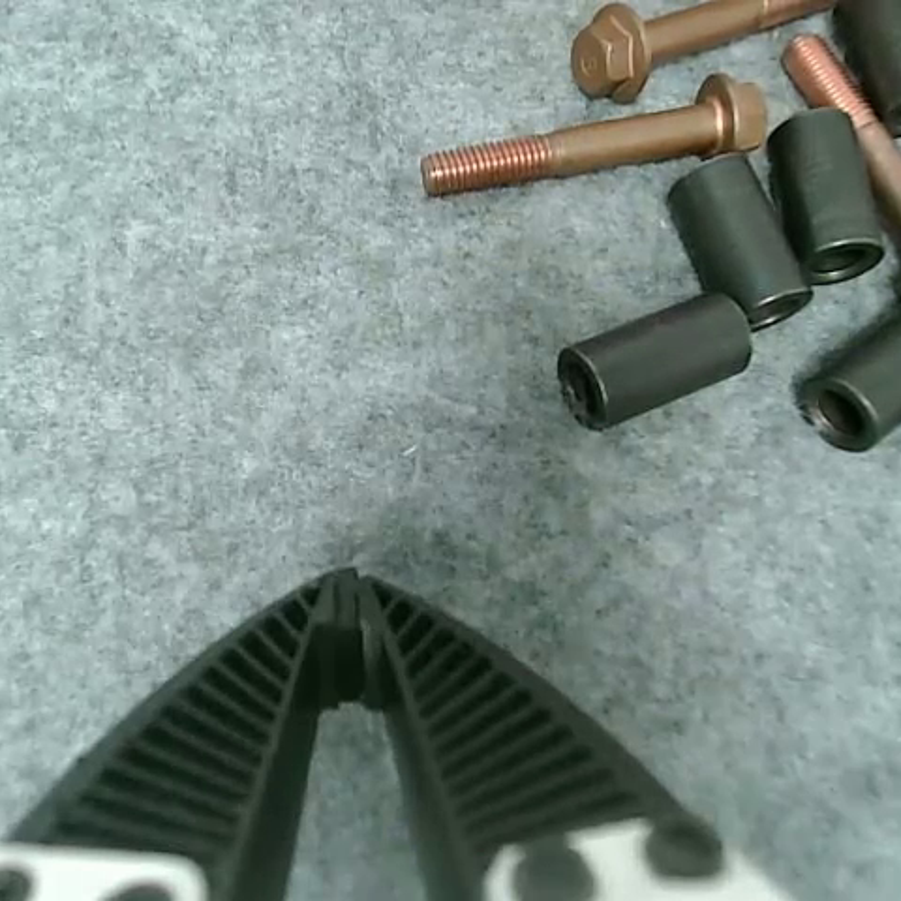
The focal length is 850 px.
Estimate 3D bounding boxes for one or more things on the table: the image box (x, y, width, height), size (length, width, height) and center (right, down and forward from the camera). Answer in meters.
- copper-colored flange bolt: [420, 75, 346, 120]; [0.074, 0.016, 0.016]; [0.030, -0.068, 0.190] m

